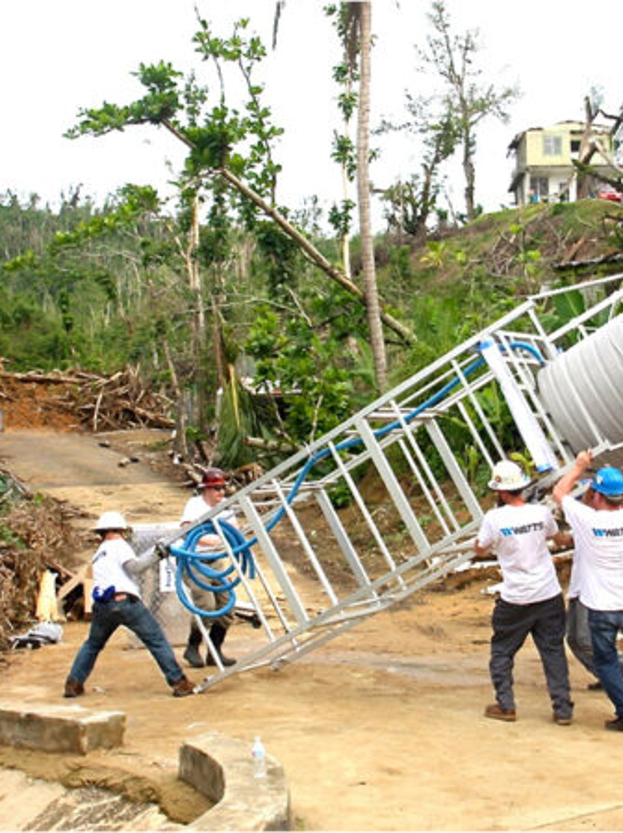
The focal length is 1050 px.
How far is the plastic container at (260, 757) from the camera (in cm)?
471.1
